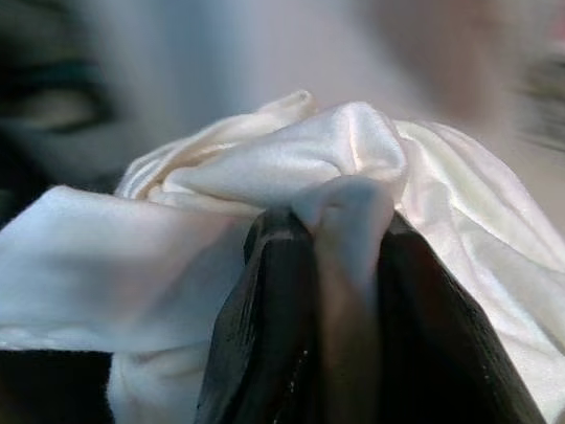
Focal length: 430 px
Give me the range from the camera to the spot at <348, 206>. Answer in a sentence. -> The depth is 8.0 centimetres.
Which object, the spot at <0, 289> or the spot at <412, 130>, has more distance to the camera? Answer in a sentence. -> The spot at <412, 130> is more distant.
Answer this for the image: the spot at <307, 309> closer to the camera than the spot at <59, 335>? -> Yep
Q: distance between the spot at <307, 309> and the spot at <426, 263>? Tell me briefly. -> Approximately 2.1 centimetres.
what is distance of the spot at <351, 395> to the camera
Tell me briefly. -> Roughly 6.4 centimetres from the viewpoint.
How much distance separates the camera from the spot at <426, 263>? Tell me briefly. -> Estimated at 6.7 centimetres.
